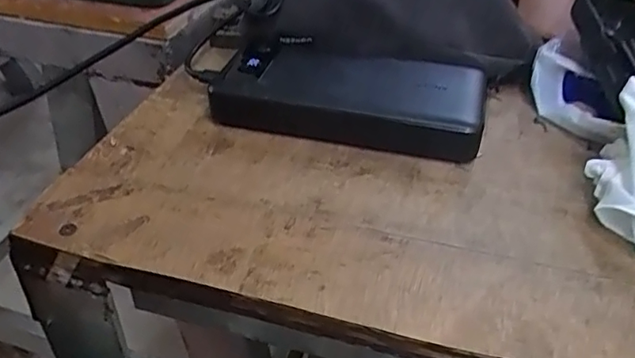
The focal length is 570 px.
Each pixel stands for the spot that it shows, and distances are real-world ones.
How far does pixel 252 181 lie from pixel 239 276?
0.212 feet

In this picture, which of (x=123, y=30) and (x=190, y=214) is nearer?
(x=190, y=214)

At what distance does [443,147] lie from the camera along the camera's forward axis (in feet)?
0.995

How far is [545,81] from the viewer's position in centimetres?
34.3

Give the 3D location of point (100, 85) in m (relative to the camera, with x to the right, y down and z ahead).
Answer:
(-0.231, -0.100, 0.603)

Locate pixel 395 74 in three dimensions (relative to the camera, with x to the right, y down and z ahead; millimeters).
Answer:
(47, -62, 339)

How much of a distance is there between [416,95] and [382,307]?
0.428ft

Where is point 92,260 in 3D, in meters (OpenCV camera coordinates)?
(-0.101, 0.037, 0.254)

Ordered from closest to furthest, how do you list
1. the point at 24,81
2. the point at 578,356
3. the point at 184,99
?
the point at 578,356 < the point at 184,99 < the point at 24,81

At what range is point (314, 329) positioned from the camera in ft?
0.771

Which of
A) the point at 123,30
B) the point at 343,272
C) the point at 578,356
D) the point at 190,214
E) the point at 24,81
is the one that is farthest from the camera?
the point at 24,81

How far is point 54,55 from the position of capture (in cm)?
58.9

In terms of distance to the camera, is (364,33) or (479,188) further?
(364,33)

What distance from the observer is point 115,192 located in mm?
289

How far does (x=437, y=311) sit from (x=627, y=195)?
10.1 centimetres

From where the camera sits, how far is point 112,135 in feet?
1.077

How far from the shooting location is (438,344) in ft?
0.715

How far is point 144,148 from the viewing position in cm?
32.0

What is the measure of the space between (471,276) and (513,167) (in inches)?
3.37

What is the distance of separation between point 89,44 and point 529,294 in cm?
49.6

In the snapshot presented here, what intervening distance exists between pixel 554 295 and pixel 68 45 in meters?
0.528

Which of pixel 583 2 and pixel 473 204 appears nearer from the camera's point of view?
pixel 473 204

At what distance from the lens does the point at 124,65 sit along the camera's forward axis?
57.4 cm
